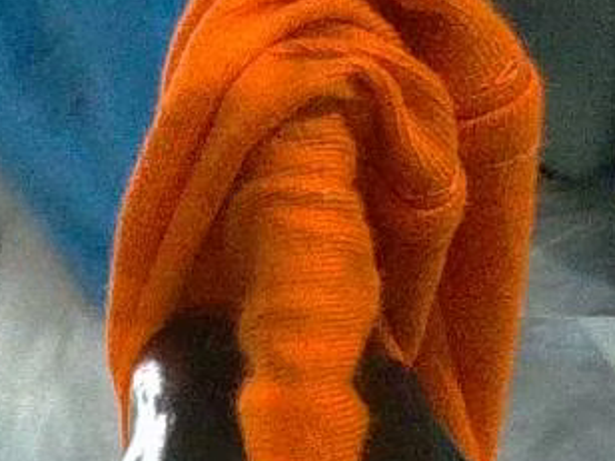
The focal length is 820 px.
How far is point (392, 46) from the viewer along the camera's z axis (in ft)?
0.28

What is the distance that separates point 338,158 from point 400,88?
11 millimetres

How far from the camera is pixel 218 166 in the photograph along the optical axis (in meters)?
0.08

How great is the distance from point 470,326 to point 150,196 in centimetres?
4.5

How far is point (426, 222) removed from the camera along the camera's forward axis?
0.287 ft

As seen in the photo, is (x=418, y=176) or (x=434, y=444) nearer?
(x=434, y=444)

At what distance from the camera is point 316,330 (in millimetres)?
69

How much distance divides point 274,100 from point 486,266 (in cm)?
3.8

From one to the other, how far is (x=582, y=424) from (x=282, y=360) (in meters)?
1.01

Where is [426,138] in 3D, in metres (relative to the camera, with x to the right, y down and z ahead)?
(0.012, -0.009, 0.085)

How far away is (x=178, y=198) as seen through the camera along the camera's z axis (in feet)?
0.27

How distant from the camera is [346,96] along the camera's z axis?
0.261ft

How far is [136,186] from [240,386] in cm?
2.9

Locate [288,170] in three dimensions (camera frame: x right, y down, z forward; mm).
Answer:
(-2, -5, 77)

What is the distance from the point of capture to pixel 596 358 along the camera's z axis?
1061 mm

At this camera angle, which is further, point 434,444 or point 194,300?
point 194,300

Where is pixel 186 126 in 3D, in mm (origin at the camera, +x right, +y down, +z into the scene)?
(-12, -10, 80)

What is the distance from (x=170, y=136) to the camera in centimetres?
8.1

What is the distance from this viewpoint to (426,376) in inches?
4.10
